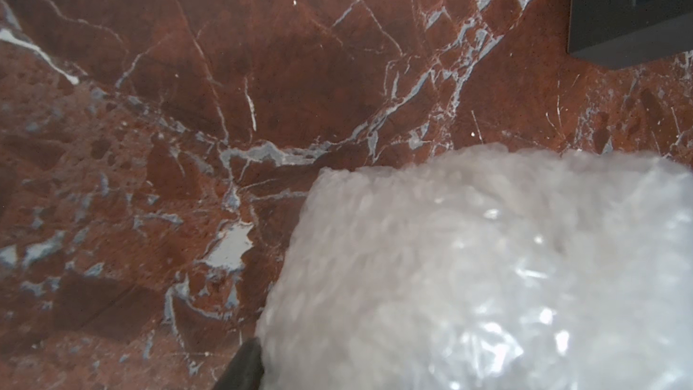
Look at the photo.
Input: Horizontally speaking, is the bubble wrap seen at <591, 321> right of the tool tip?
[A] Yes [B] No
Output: [A]
